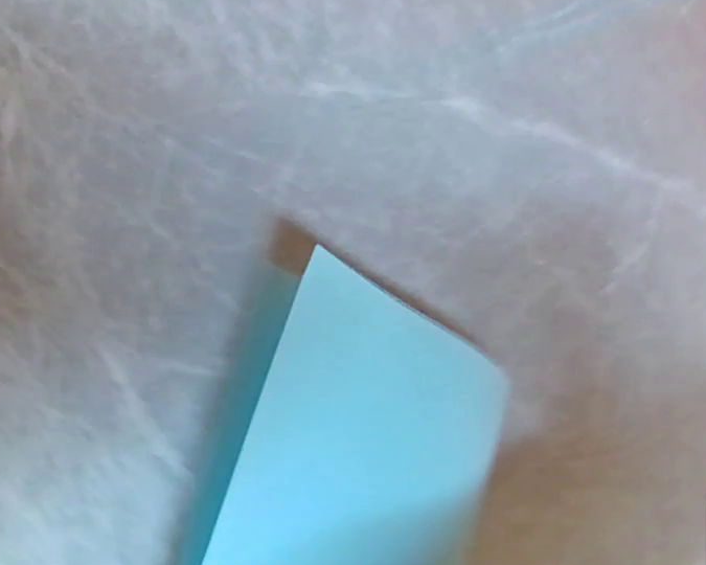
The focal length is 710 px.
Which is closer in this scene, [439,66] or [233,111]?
[233,111]

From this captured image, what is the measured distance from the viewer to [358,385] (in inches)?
7.44

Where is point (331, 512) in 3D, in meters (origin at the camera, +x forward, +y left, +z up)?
(0.179, 0.005, -0.060)

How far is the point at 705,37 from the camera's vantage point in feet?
1.430

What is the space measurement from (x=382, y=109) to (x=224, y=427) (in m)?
0.103

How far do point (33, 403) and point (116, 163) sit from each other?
2.19 inches

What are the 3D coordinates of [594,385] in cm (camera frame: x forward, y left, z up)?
(27.2, -9.9, -4.2)

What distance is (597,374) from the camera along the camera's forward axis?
274 millimetres

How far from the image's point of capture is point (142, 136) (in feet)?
0.504

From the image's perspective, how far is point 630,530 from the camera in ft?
0.956

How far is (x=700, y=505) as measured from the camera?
354mm

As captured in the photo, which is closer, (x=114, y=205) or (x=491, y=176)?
(x=114, y=205)

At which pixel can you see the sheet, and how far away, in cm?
(365, 439), 18.9 cm

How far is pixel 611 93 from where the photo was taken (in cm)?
31.0

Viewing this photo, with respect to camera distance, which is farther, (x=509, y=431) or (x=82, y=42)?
(x=509, y=431)

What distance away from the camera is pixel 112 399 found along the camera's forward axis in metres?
0.144

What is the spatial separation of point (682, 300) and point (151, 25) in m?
0.300

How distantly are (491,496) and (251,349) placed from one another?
0.346 ft
